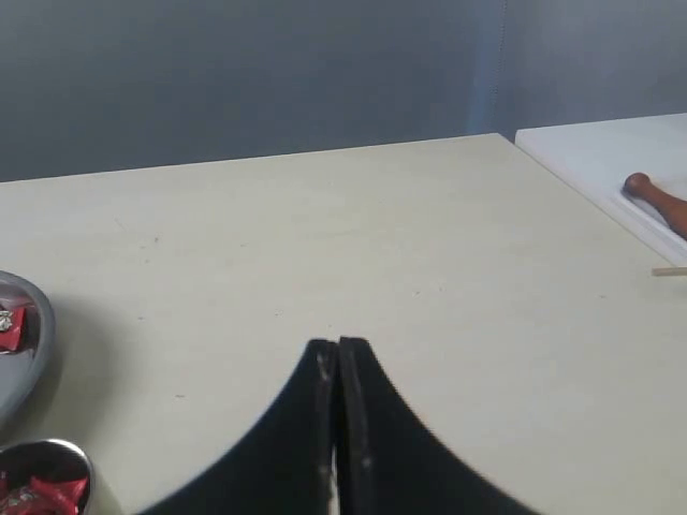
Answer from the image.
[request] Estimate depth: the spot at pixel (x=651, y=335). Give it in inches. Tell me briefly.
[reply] In camera coordinates, the spot at pixel (x=651, y=335) has a depth of 15.1 in.
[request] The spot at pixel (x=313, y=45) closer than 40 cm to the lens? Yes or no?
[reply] no
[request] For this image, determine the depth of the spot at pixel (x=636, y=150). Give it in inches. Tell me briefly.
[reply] The spot at pixel (x=636, y=150) is at a depth of 26.0 in.
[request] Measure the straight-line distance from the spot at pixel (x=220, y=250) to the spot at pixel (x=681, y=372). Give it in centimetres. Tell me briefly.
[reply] distance from the spot at pixel (x=220, y=250) to the spot at pixel (x=681, y=372) is roughly 37.1 cm
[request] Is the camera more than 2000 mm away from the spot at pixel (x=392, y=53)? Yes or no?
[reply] no
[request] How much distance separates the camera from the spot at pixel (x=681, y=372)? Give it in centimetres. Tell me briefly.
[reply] The estimated depth of the spot at pixel (x=681, y=372) from the camera is 35.4 cm.
